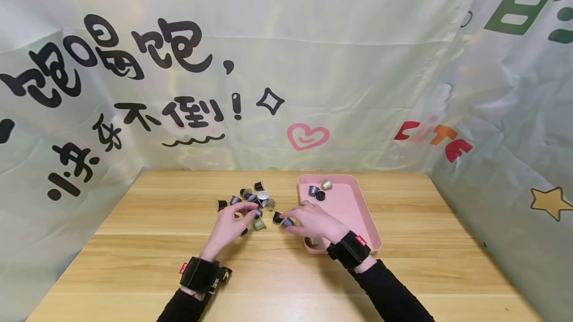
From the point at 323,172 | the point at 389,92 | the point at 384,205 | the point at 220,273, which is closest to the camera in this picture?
the point at 220,273

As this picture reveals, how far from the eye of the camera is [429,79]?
0.492 meters

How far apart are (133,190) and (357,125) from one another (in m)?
0.726

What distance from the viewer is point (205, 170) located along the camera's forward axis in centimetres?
77.4

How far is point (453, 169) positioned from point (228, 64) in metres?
0.687

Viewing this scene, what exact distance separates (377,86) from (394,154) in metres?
0.294

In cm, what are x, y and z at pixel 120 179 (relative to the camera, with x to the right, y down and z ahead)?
(-48.8, 6.1, 63.1)

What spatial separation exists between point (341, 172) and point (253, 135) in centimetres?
35.9

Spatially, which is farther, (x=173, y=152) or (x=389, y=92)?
(x=173, y=152)

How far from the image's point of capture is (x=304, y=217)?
0.450 meters

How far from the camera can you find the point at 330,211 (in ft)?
1.999

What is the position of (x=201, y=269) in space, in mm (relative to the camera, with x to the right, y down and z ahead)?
(-146, 218, 379)

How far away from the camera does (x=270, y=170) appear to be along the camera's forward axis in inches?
29.42

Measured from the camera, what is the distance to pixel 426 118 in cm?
58.6

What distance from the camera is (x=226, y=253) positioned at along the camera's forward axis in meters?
0.513

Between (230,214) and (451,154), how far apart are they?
0.654 metres

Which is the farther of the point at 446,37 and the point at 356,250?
the point at 446,37

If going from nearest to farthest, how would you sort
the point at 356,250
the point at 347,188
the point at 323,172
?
the point at 356,250 < the point at 347,188 < the point at 323,172

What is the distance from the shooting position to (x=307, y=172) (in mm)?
762

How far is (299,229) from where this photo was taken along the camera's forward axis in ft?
1.474

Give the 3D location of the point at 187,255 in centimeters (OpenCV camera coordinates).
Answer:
(-22.9, 25.1, 50.3)

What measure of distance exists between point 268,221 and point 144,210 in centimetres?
35.9

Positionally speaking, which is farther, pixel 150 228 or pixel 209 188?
pixel 209 188
